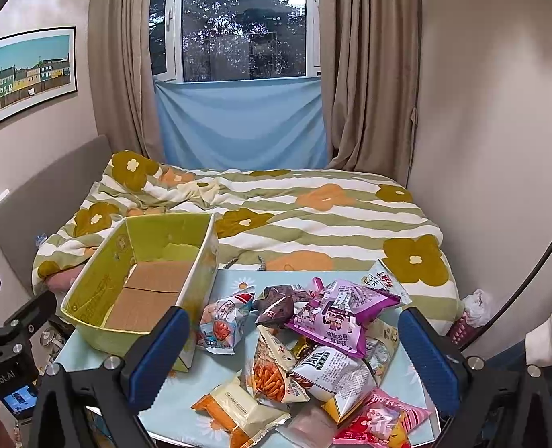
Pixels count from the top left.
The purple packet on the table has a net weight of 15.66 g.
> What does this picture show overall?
A robot gripper is poised over a table with a bin and a pile of colourful packets, in front of a bed in a curtained room.
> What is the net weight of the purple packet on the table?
15.66 g
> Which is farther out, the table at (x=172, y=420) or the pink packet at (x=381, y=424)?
My answer is the table.
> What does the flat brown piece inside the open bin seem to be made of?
It seems to be made of cardboard.
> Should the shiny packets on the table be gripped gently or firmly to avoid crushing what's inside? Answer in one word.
Gently
